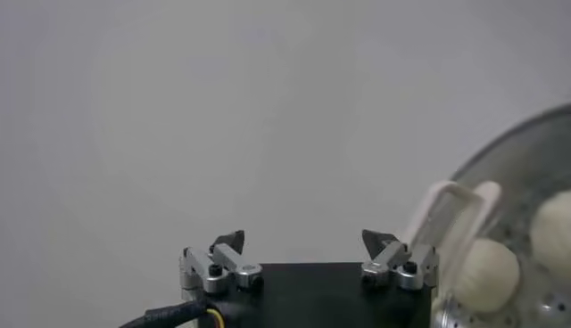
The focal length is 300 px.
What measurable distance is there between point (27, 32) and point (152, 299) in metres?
0.621

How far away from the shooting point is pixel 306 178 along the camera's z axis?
0.604 meters

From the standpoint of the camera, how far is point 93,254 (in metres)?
0.615

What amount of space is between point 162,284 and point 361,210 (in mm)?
439

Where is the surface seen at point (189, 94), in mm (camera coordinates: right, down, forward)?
(-202, -155, 617)

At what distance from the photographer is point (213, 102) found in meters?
0.616

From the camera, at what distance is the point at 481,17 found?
0.590 m

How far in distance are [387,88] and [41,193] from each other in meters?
0.756

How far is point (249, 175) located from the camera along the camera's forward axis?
610 millimetres

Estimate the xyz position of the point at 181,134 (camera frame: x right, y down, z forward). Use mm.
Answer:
(-218, -73, 616)

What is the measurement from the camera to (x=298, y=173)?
0.605m

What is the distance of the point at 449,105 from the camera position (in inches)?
23.08

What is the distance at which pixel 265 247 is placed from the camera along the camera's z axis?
0.605 m

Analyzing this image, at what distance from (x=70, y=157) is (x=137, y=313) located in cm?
35.6

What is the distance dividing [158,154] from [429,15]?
62.9 cm

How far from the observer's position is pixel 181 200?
2.012 feet

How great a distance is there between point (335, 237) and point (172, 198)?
0.347m

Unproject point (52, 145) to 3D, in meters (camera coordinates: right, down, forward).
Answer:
(-0.494, -0.049, 0.616)
